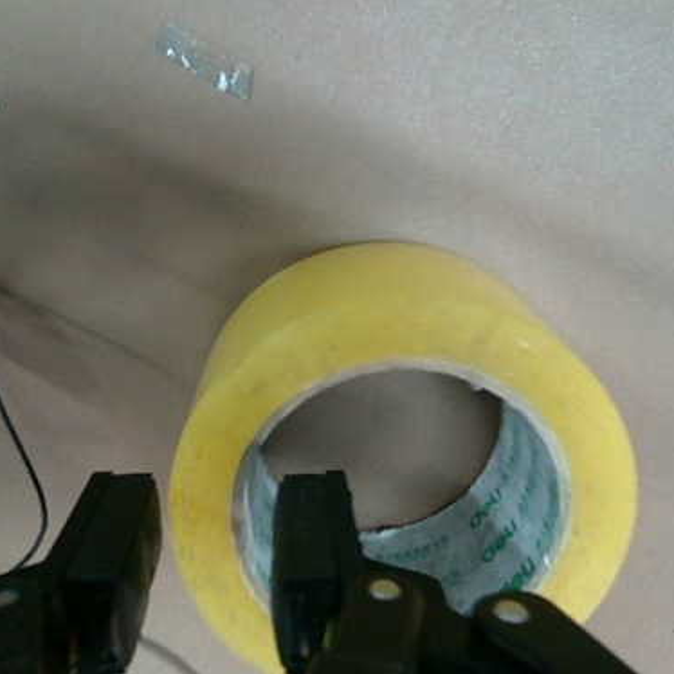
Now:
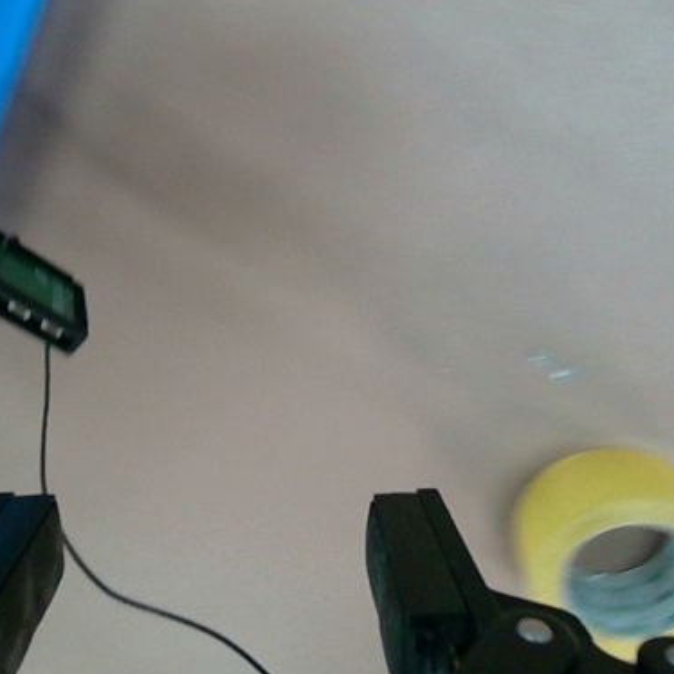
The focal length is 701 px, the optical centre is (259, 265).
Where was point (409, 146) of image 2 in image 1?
out of view
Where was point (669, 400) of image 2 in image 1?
[450, 126]
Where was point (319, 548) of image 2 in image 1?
out of view
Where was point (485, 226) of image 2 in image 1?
out of view
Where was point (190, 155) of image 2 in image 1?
out of view
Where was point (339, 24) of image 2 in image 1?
out of view
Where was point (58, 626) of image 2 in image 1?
out of view
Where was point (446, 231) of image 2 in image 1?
out of view
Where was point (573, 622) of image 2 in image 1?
on the gripper
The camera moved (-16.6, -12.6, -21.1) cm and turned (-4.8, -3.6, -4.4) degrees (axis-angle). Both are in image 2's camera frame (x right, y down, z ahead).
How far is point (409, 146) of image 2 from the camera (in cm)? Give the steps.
Same point in image 1: out of view, so can't triangulate
Depth: about 36.8 cm
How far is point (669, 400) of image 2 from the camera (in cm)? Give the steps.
Same point in image 1: (450, 126)
Lens distortion: small
Without the rotation = (450, 126) rotated by (4.8, 3.6, 4.4) degrees = (515, 78)
Shift in y = 78 - 400 = -322 px
Pixels from centre = 78 - 265 = -187 px
Depth = (focal length * move down - pixels from centre * move ahead) / shift = (701 * (-12.6) - (-187) * (-21.1)) / (-322) = (-8832.6 - 3945.7) / (-322) = -12778.3 / (-322) = 39.7 cm
